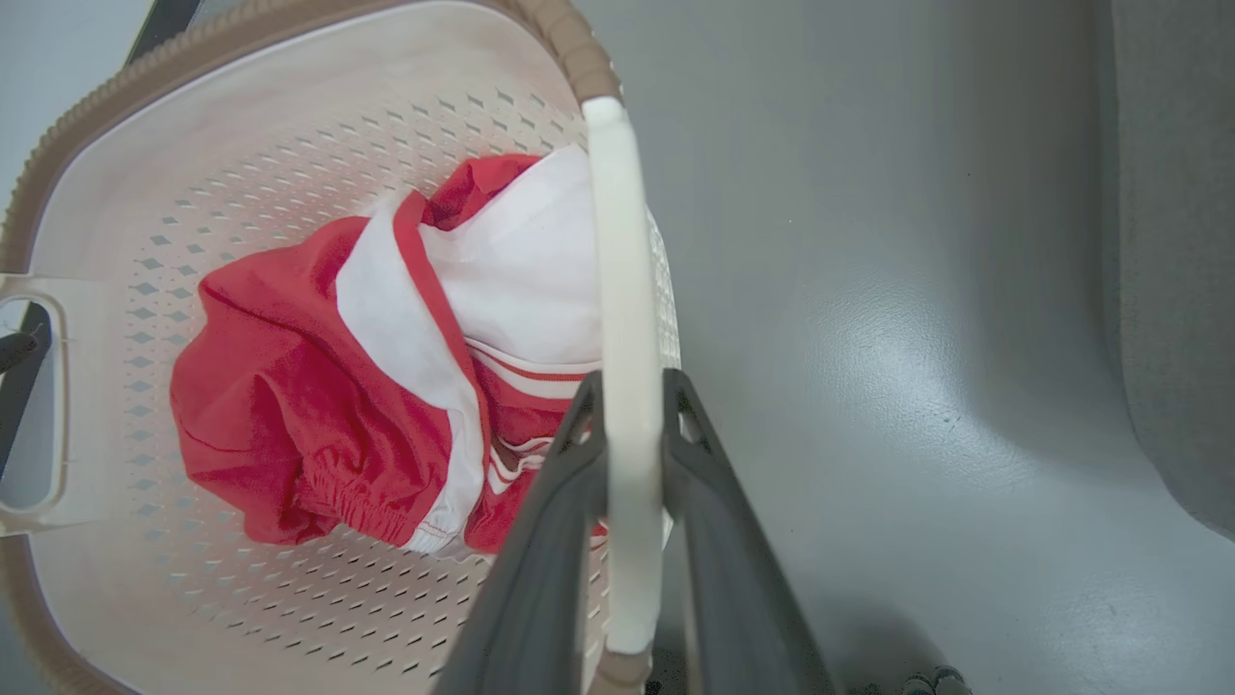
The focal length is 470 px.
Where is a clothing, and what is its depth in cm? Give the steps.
Location: (392, 353)
Endpoints: (376, 212), (397, 545)
Size in the image = √((397 - 376)² + (545 - 212)²) = 334 px
True size ≈ 14.7 cm
Distance from the camera = focal length · true size / size in the image = 470 · 14.7 / 334 = 20.7 cm
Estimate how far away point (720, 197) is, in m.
0.23
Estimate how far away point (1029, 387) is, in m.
0.19
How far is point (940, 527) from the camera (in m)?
0.20
